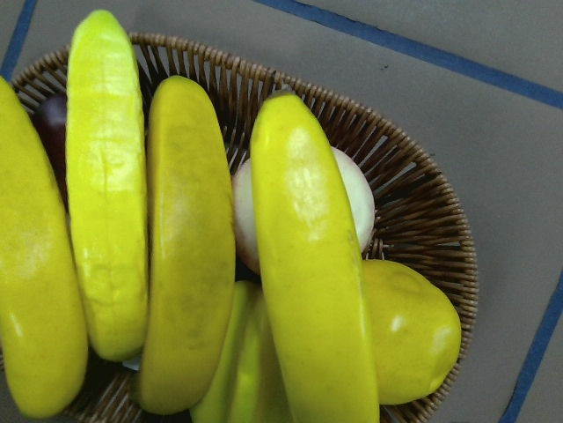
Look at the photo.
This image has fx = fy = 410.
Depth reading at the point at column 152, row 193? I need it in centimetres. Round it. Digits only.
19
Of the two, the point at column 301, row 326 and the point at column 550, row 93, which one is farther back?
point at column 550, row 93
Is the point at column 427, row 233 in excess of 10 centimeters from the lens?
yes
From the camera, how far is the point at column 435, row 90? I need it in centimetres. Round it. Digits only.
26
the depth at the point at column 313, row 129? I need it in centimetres. Round it. Digits only.
17
